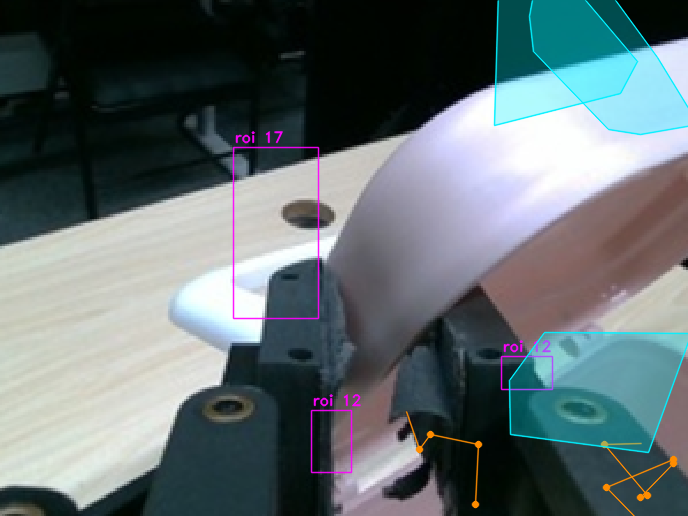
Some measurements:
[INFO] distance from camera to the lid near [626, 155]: 8.9cm.
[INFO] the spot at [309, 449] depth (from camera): 7.7cm.
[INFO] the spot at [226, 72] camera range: 139.3cm.
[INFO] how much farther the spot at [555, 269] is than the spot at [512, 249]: 14.0cm.
